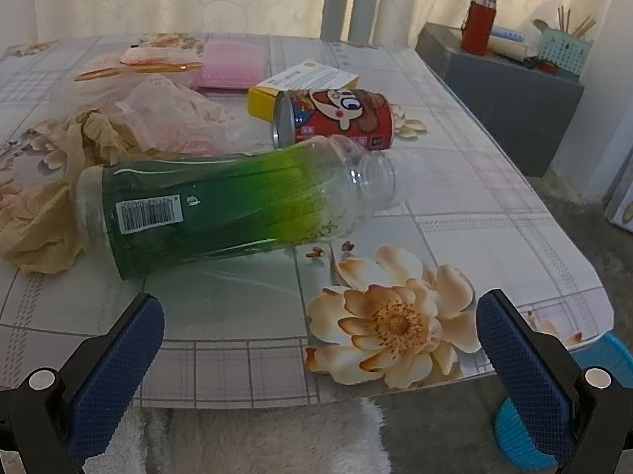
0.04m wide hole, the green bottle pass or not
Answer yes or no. no
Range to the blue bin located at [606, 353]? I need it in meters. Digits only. 0.509
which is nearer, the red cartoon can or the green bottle green bottle
